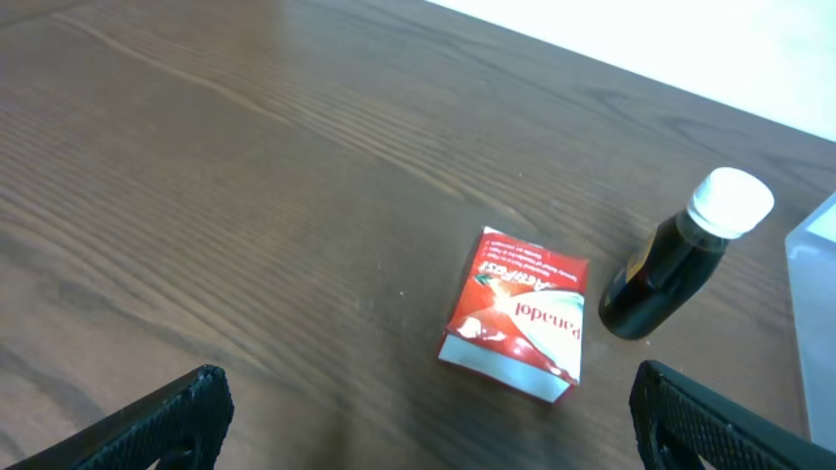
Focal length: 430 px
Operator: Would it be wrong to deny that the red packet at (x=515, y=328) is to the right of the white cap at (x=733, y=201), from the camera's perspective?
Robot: No.
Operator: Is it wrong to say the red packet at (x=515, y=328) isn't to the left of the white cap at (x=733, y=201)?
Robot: Yes.
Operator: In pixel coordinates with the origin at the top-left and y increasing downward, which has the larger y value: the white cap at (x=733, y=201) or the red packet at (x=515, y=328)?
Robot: The red packet.
